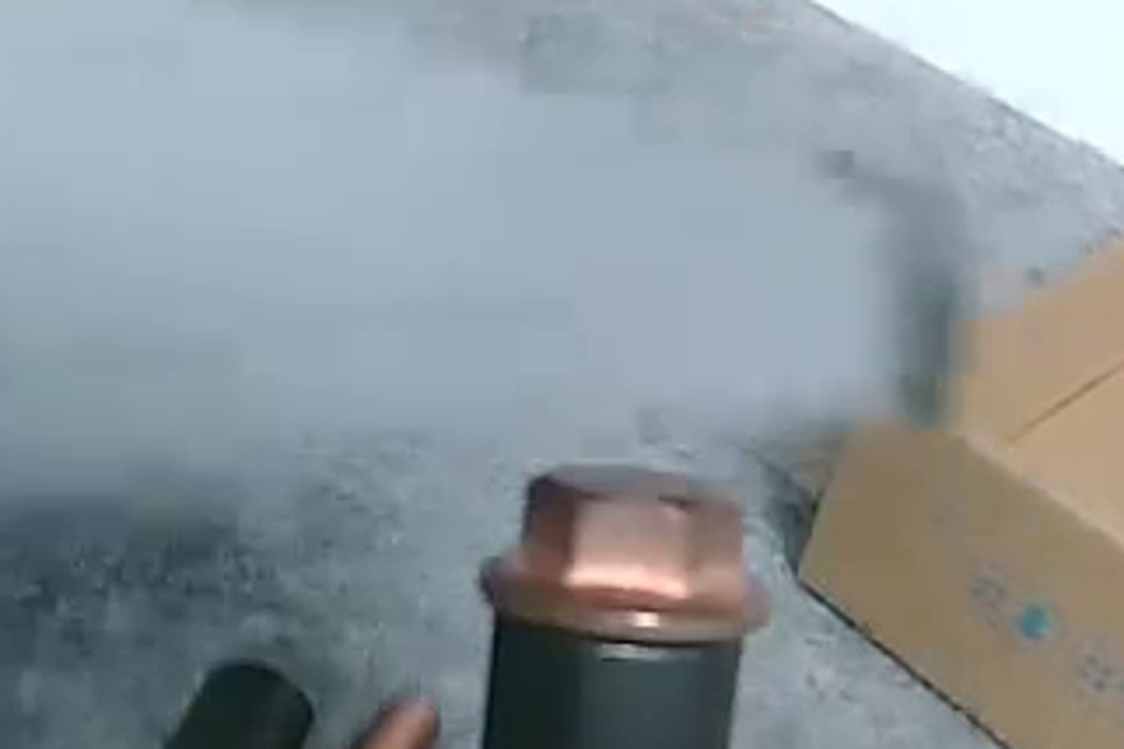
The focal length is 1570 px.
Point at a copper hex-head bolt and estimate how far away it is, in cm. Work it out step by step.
Pixel: (625, 558)
Opposite edges: (516, 543), (742, 564)
Apparent span = √((742 - 516)² + (564 - 543)²) = 227 px
Real span ≈ 1.7 cm
Depth = focal length · real span / apparent span = 1570 · 1.7 / 227 = 11.8 cm
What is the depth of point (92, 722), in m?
0.245
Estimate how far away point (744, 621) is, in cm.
11.8
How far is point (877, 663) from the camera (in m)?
0.293
